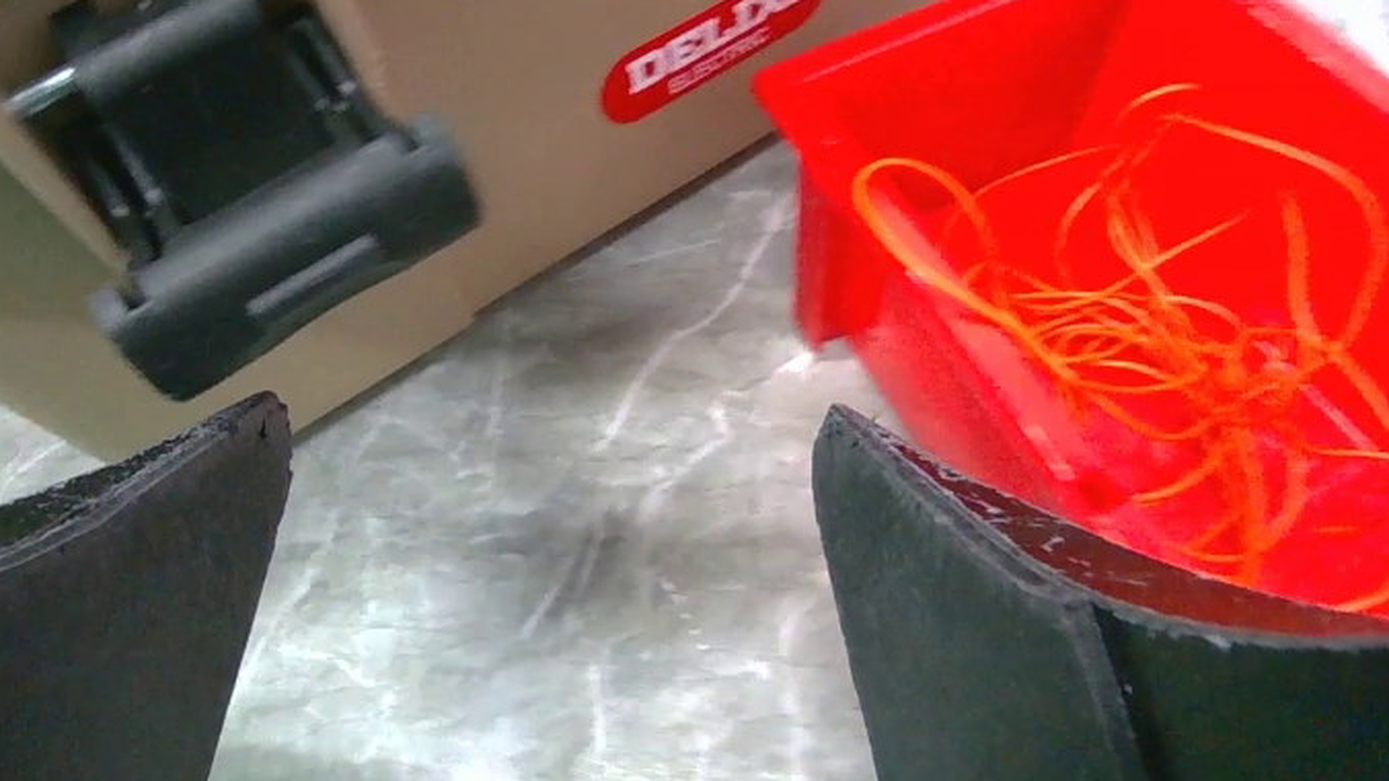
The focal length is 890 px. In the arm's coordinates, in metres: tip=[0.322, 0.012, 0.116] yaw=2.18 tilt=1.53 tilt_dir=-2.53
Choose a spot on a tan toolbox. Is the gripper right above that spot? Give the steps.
Tan toolbox: at (200, 87)
Where the gripper would land: (620, 613)
Error right in the image ≈ -0.051 m
Error up in the image ≈ 0.040 m
Image right, in the arm's axes = (cos(yaw), sin(yaw)) = (cos(2.18), sin(2.18)) = (-0.572, 0.820)
Image up, in the arm's axes = (-sin(yaw), cos(yaw)) = (-0.820, -0.572)
Move = error right * image right + error up * image up = -0.051 * (-0.572, 0.820) + 0.040 * (-0.820, -0.572) = (-0.004, -0.065) m
New position = tip + move = (0.322, 0.012) + (-0.004, -0.065) = (0.318, -0.053) m
Distance to move = sqrt((-0.004)^2 + (-0.065)^2) = 0.065 m
Lined up (within 0.02 m)? 0.065 >= 0.02, so no
